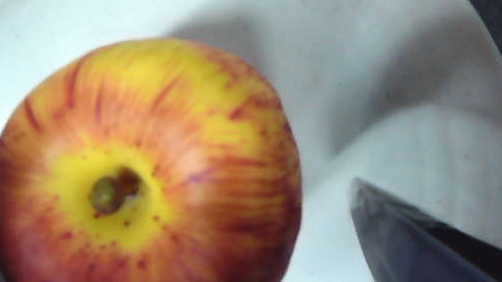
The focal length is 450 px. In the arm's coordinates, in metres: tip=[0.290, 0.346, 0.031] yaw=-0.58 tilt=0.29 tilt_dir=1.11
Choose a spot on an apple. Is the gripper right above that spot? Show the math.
Apple: at (143, 190)
Spot straight below the gripper: (196, 190)
Offset right in the picture ≈ -0.009 m
Offset up in the picture ≈ 0.013 m
Picture right, in the arm's axes = (cos(yaw), sin(yaw)) = (cos(-0.58), sin(-0.58)) = (0.836, -0.548)
Picture up, in the arm's axes = (-sin(yaw), cos(yaw)) = (0.548, 0.836)
Move = offset right × picture right + offset up × picture up = -0.009 × (0.836, -0.548) + 0.013 × (0.548, 0.836) = (0.000, 0.016) m
Goal = tip + move = (0.290, 0.346) + (0.000, 0.016) = (0.290, 0.362) m
Distance to move = √(0.000² + 0.016²) = 0.016 m
Lined up (within 0.02 m)? 0.016 < 0.02, so yes
